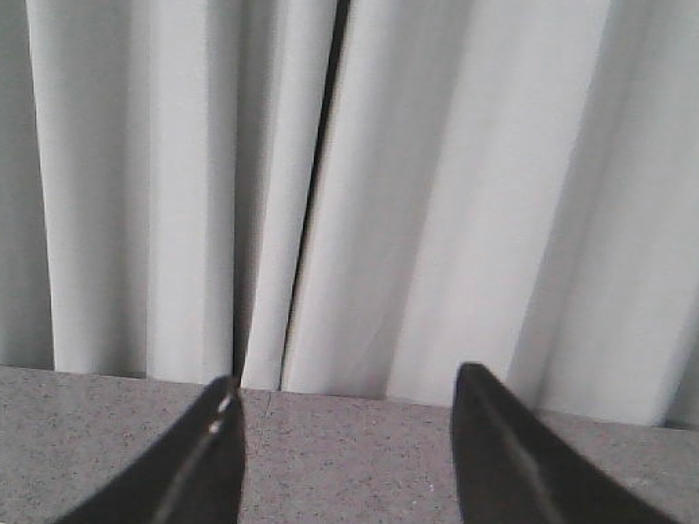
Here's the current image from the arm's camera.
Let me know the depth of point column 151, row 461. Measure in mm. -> 84 millimetres
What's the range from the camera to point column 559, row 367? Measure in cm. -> 73.2 centimetres
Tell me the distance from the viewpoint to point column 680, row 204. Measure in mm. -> 622 millimetres
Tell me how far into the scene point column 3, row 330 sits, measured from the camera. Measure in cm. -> 71.1 centimetres
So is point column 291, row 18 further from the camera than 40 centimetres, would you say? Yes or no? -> Yes
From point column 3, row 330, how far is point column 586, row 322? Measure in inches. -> 24.3 inches
